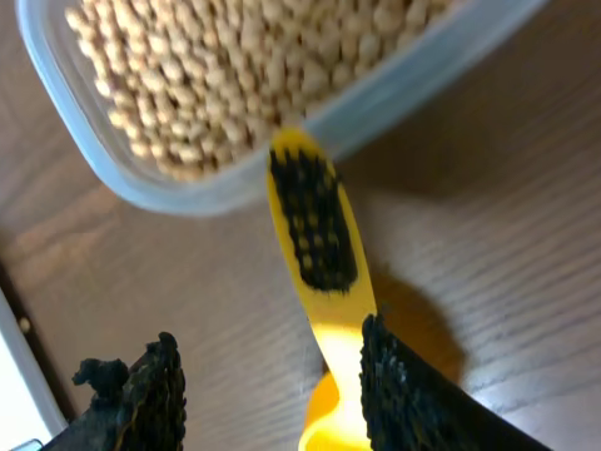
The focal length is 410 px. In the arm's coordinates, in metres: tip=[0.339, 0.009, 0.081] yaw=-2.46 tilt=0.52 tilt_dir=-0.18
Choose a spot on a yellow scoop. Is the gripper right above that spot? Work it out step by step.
Yellow scoop: pixel (338, 308)
Going straight down, the gripper lands at: (331, 294)
Offset right in the picture ≈ 0.015 m
Offset up in the picture ≈ 0.010 m, ignoring height (the point only appears below the landing spot because of the viewpoint)
Picture right, in the arm's axes = (cos(yaw), sin(yaw)) = (cos(-2.46), sin(-2.46)) = (-0.777, -0.630)
Picture up, in the arm's axes = (-sin(yaw), cos(yaw)) = (0.630, -0.777)
Move = offset right · picture right + offset up · picture up = 0.015 · (-0.777, -0.630) + 0.010 · (0.630, -0.777) = (-0.005, -0.017) m
Target = tip + move = (0.339, 0.009) + (-0.005, -0.017) = (0.334, -0.008) m
Length of the move = √((-0.005)² + (-0.017)²) = 0.018 m
Lined up (within 0.02 m)? 0.018 < 0.02, so yes
